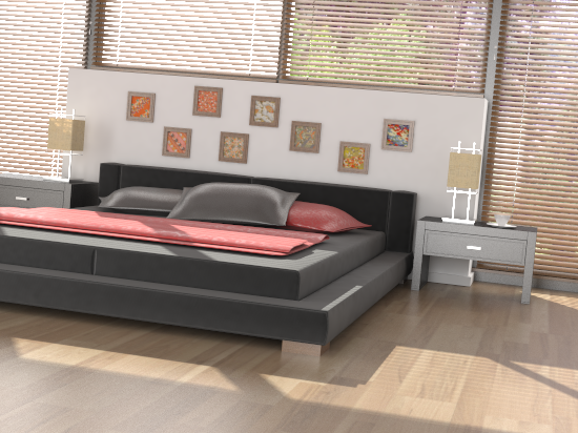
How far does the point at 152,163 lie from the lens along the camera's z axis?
646 centimetres

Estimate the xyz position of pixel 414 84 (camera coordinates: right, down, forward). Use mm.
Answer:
(846, -888, 6232)

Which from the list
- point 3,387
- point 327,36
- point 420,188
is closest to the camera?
point 3,387

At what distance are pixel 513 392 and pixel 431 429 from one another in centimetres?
64

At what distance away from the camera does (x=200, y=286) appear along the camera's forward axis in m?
3.95

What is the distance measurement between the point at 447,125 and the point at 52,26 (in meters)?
3.04

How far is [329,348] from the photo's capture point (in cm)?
385

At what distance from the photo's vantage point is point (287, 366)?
11.5ft

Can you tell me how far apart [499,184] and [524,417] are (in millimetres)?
3223

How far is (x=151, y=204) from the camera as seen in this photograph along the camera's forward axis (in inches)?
222

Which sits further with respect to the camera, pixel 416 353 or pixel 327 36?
pixel 327 36

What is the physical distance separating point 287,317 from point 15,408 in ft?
4.04

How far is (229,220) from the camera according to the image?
5.42 m

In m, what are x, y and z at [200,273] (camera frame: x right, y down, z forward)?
(-0.37, 0.24, 3.95)

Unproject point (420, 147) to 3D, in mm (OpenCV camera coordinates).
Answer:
(848, -443, 5955)

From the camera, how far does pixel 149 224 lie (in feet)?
15.3

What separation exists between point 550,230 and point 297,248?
2344 millimetres

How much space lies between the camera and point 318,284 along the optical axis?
417 centimetres

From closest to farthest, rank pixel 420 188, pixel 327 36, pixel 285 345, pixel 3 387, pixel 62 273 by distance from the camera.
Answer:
pixel 3 387
pixel 285 345
pixel 62 273
pixel 420 188
pixel 327 36

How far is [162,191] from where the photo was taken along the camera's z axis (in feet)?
19.0

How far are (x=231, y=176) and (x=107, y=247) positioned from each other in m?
2.12

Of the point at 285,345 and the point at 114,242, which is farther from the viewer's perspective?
the point at 114,242

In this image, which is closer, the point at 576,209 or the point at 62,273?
the point at 62,273
